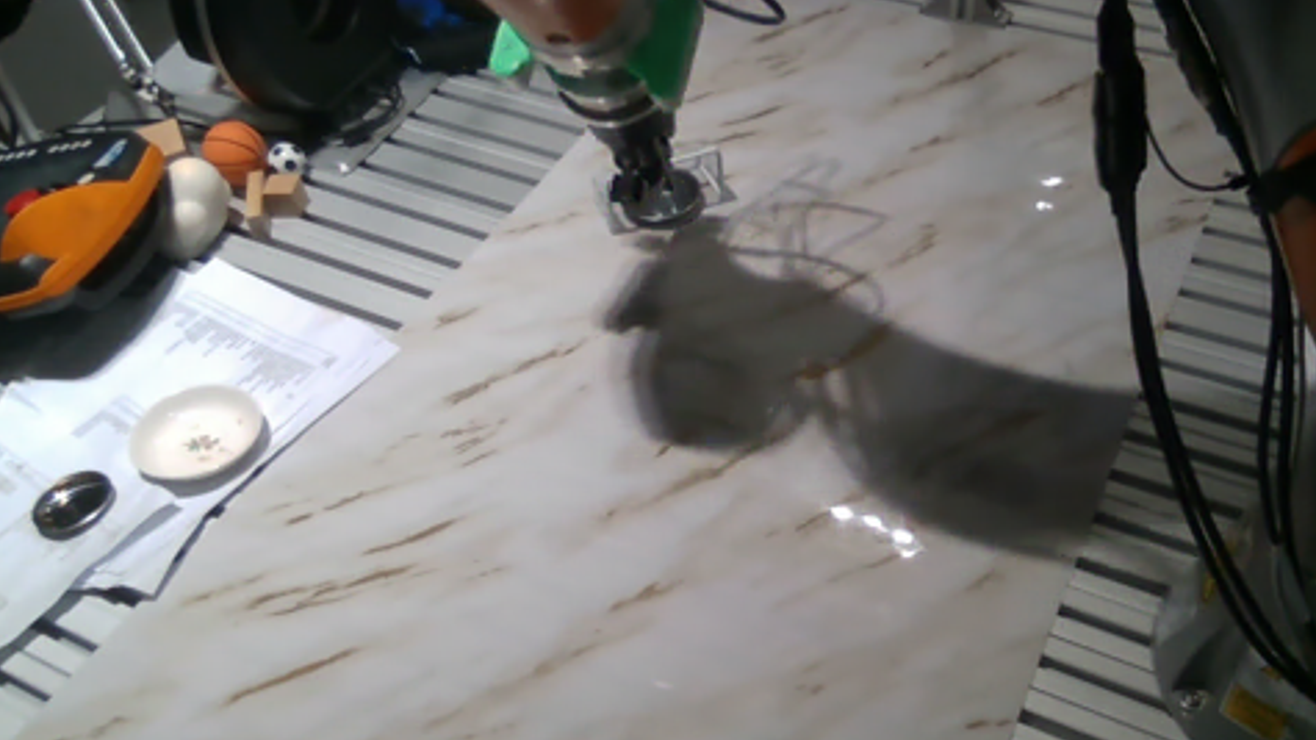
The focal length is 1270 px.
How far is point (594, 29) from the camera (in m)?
0.81
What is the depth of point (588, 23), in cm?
80.3
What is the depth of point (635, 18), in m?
0.84
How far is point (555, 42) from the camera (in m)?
0.82
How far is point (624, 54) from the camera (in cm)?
86.5
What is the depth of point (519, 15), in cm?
78.7
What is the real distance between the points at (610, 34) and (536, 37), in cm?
4.8
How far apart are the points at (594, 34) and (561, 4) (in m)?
0.05
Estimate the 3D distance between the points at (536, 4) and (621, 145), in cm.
22.9
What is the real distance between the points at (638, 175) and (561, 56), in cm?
23.3
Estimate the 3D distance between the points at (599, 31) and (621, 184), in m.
0.21
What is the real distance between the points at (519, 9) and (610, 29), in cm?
7.0
